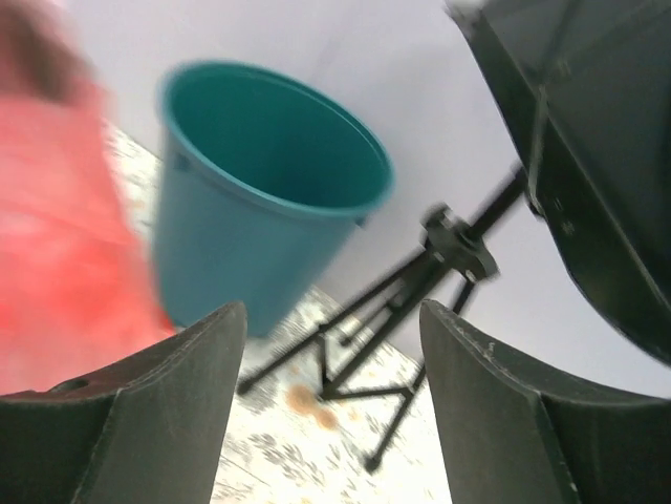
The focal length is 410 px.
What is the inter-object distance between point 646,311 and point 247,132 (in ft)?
1.592

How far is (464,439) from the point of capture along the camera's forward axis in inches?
3.98

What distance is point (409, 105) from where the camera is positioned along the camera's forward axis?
1.636 feet

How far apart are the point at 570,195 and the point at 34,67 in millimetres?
174

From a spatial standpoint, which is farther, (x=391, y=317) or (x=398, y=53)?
(x=398, y=53)

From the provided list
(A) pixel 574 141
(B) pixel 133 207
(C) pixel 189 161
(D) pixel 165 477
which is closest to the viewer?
(D) pixel 165 477

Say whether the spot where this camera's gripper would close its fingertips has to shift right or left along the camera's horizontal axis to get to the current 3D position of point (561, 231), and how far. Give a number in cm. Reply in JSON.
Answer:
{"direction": "right", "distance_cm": 8.1}

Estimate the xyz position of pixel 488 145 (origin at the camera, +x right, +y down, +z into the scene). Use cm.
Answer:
(17.8, -13.0, 47.9)

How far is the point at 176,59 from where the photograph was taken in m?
0.606

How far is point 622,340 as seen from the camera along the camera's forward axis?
51.6cm

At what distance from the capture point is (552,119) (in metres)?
0.169

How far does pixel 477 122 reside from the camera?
1.554 feet

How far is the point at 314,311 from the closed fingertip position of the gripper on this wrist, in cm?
49.8

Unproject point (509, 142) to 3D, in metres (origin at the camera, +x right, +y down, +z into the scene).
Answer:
(0.198, -0.131, 0.469)

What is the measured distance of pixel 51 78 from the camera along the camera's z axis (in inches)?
4.57

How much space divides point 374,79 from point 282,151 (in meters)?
0.149

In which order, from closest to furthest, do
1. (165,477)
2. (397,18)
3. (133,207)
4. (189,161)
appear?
(165,477) → (189,161) → (397,18) → (133,207)

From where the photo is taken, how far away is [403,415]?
44.5 centimetres

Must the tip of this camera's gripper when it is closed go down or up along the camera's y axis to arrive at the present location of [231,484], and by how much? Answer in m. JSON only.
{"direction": "down", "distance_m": 0.221}

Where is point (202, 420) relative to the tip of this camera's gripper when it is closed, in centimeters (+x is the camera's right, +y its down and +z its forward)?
(-3.3, 2.3, -4.5)

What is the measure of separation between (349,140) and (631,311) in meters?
0.424

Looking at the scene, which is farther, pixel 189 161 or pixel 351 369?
pixel 351 369

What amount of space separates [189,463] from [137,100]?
0.719 meters

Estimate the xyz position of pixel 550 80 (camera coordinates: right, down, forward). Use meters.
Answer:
(0.097, -0.080, 0.184)

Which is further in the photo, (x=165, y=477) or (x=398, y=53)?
(x=398, y=53)

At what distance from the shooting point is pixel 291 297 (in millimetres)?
473

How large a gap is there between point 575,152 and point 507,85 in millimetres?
79
